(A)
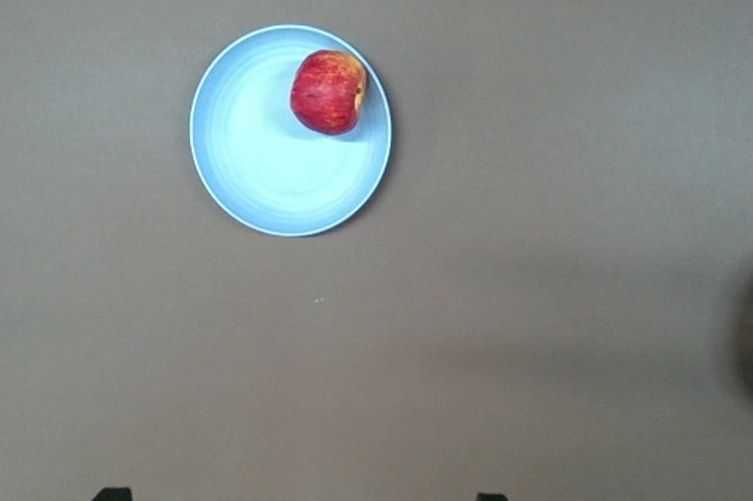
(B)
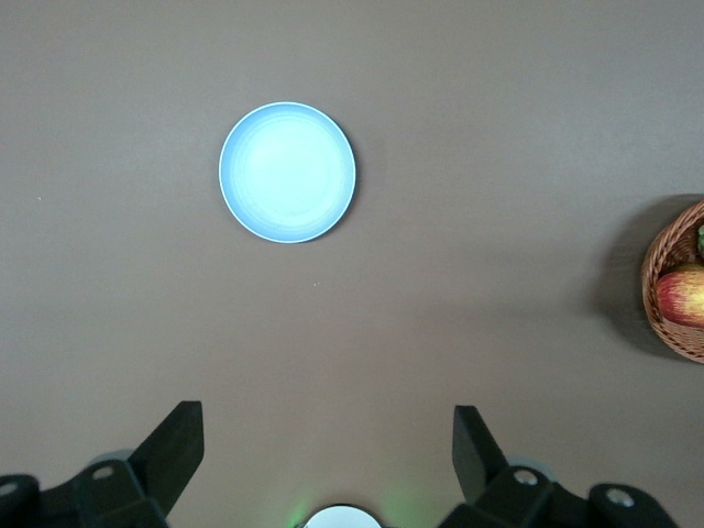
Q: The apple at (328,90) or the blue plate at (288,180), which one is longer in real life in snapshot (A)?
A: the blue plate
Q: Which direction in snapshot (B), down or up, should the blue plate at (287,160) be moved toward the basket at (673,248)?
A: down
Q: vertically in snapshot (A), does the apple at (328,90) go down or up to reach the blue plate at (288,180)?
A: down
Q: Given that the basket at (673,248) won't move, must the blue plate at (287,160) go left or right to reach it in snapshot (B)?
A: right
